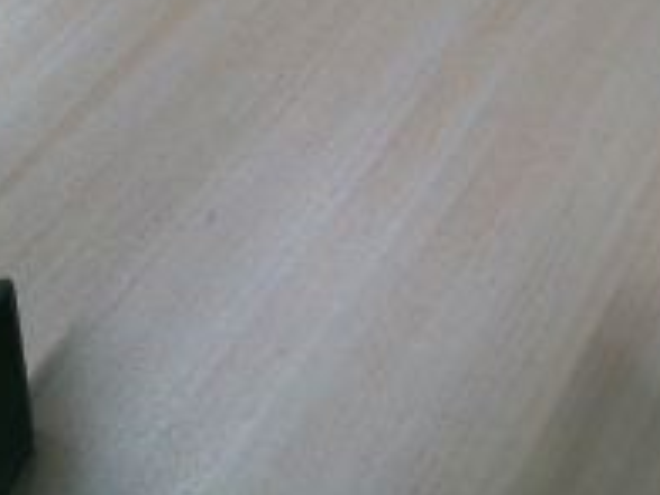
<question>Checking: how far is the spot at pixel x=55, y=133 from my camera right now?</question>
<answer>4.8 in</answer>
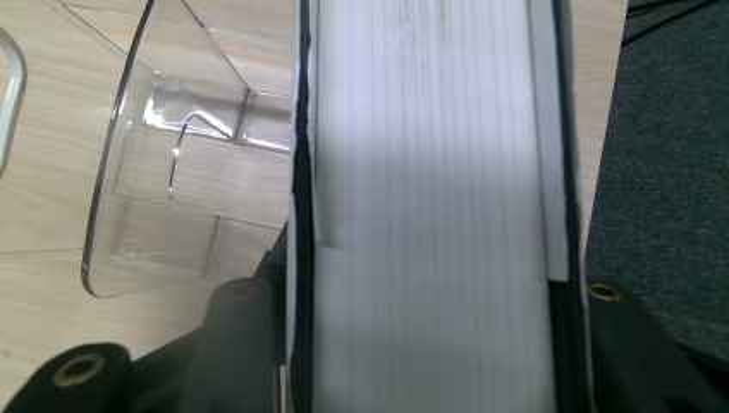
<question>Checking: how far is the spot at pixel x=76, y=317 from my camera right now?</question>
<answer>10.7 in</answer>
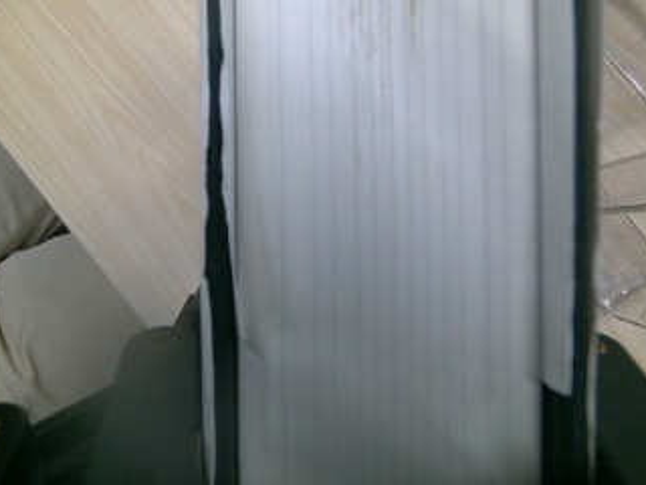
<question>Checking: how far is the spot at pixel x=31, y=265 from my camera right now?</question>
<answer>15.4 in</answer>
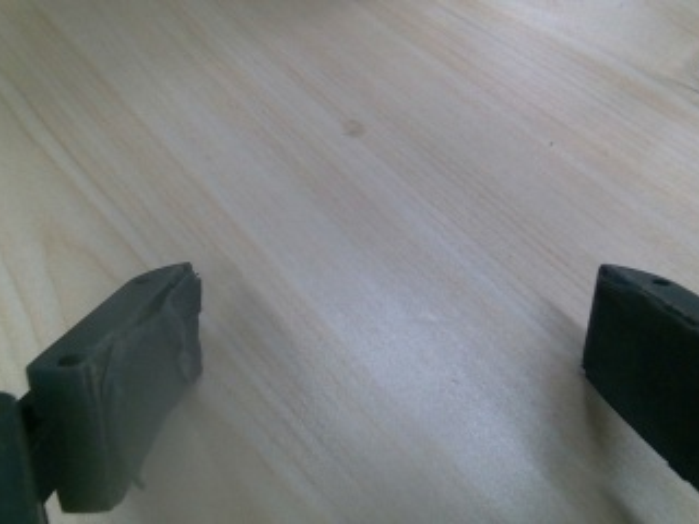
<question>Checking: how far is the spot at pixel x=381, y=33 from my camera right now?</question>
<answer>6.0 in</answer>
